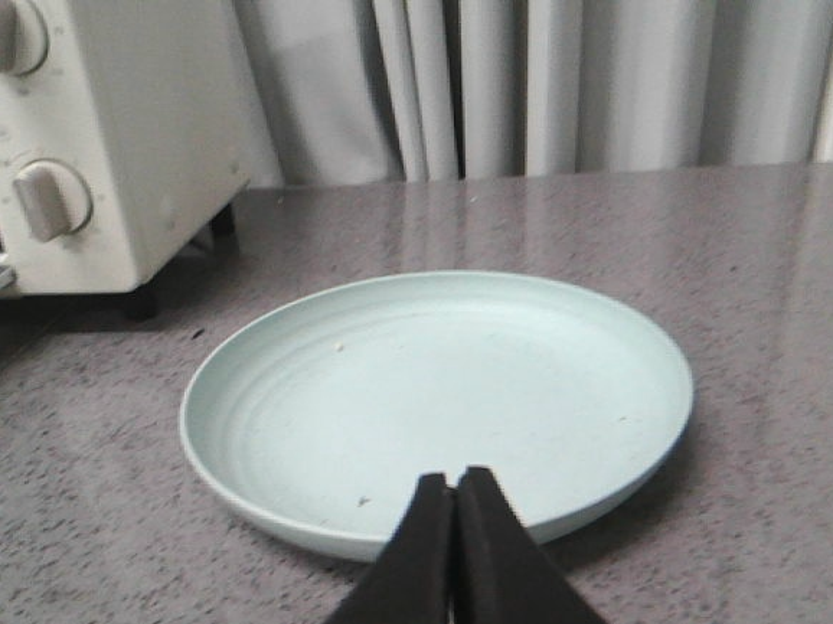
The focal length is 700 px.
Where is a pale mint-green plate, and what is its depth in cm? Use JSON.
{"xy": [369, 385], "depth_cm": 32.4}
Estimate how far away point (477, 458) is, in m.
0.274
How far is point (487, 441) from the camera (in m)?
0.283
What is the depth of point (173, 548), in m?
0.243
